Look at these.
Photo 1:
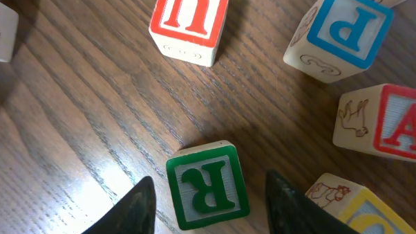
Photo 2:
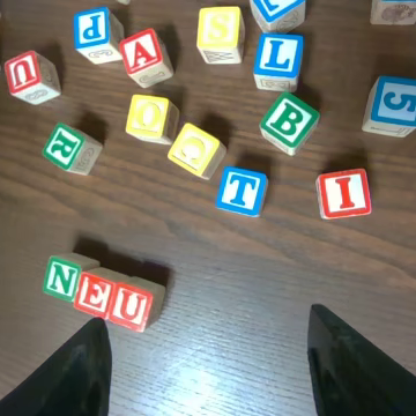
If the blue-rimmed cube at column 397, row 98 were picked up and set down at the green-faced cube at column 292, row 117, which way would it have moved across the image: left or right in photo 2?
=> left
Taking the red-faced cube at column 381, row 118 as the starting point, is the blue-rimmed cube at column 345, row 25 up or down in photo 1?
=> up
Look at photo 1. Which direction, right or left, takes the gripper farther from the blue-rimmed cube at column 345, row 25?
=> left
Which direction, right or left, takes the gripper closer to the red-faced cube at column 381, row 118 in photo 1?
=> right
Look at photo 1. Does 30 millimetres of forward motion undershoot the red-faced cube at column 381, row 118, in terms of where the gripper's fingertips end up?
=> no
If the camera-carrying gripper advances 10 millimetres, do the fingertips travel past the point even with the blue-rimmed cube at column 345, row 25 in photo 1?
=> no
